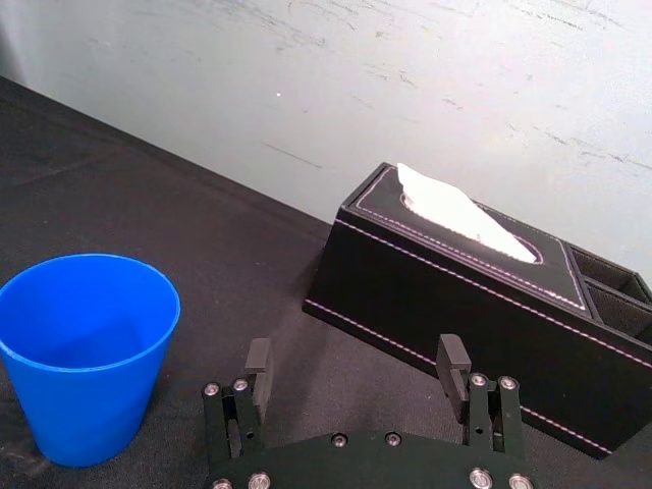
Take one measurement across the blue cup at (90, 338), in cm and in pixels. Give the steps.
Actual span ≈ 9.4 cm
Edge pixels: (90, 254), (90, 465)
Span in pixels = 465 − 254 = 211 px
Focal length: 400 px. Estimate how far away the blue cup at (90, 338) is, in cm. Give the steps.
Distance = focal length × actual span ÷ span in pixels = 400 × 9.4 ÷ 211 = 17.8 cm
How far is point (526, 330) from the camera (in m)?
0.25
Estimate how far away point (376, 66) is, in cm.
59.0
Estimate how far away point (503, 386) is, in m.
0.15
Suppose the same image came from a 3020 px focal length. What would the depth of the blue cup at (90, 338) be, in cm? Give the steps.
Distance = focal length × actual span ÷ span in pixels = 3020 × 9.4 ÷ 211 = 134.5 cm
